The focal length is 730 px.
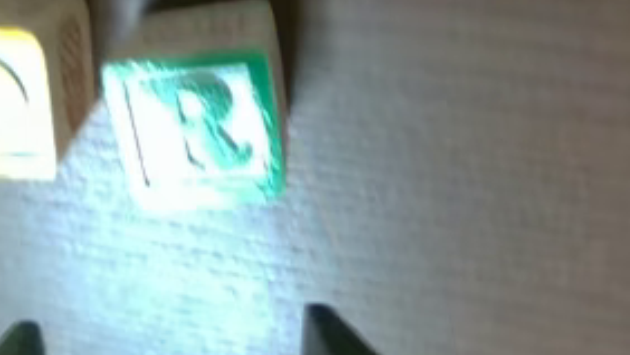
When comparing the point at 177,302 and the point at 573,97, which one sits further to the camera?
the point at 177,302

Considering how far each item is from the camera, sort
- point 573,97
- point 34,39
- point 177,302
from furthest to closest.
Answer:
point 177,302, point 573,97, point 34,39

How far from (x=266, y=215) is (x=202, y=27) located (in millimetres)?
55

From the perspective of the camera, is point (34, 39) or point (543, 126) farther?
point (543, 126)

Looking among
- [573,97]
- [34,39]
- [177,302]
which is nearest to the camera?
[34,39]

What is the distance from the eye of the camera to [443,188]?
0.171 meters

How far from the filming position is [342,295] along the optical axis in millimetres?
185

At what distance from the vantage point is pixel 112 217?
174mm

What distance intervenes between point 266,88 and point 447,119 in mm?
52

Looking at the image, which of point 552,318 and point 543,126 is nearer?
point 543,126

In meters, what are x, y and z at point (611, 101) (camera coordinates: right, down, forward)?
(0.058, -0.016, 0.161)

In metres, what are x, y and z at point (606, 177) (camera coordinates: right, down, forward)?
(0.060, -0.001, 0.169)

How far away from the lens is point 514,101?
161 mm

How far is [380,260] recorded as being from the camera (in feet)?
0.589

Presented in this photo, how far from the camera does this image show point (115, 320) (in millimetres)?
189

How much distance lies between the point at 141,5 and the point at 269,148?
0.046 meters

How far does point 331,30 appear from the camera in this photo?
15.2 centimetres

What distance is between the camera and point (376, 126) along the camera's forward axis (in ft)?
0.534

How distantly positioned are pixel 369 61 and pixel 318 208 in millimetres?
37

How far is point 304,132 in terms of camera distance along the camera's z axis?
163mm

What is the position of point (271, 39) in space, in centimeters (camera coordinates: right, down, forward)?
(-0.8, -2.6, 13.5)

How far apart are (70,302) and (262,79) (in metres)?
0.098
